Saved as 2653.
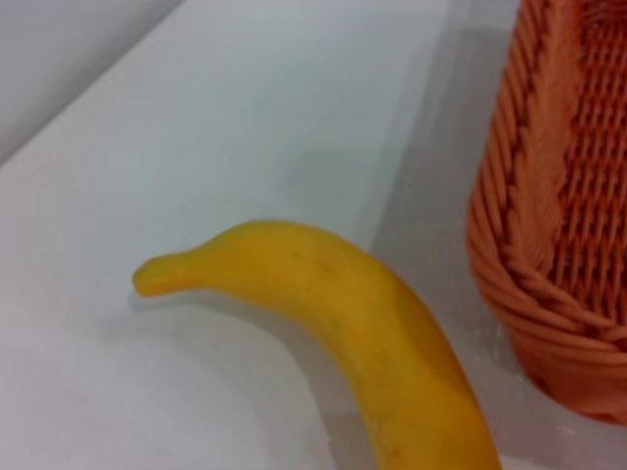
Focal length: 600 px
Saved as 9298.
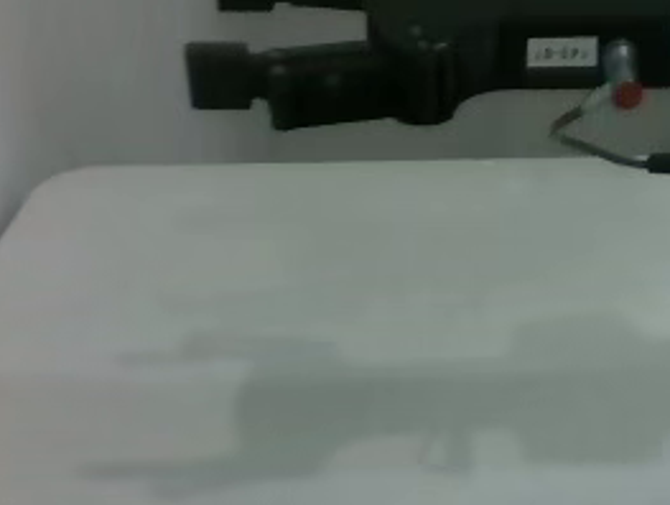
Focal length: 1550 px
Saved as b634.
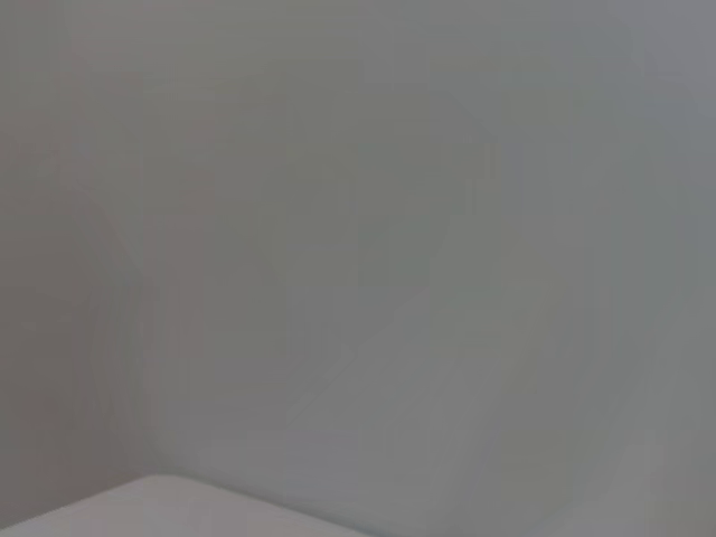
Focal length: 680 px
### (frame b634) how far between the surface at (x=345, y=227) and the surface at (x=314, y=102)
9.4 centimeters

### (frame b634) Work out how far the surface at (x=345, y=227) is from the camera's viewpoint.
50.4 centimeters

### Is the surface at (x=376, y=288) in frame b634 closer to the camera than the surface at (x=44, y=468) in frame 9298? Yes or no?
Yes

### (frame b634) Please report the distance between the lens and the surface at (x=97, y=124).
54.6 centimeters

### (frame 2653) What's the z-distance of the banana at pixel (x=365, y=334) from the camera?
20.6 centimeters

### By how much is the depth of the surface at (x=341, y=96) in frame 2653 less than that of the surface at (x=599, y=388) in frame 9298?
26.7 centimeters

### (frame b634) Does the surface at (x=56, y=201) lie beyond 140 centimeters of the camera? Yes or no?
No

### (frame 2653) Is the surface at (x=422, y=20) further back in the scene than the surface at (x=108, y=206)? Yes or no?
Yes

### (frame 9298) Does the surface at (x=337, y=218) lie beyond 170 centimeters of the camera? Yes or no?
No

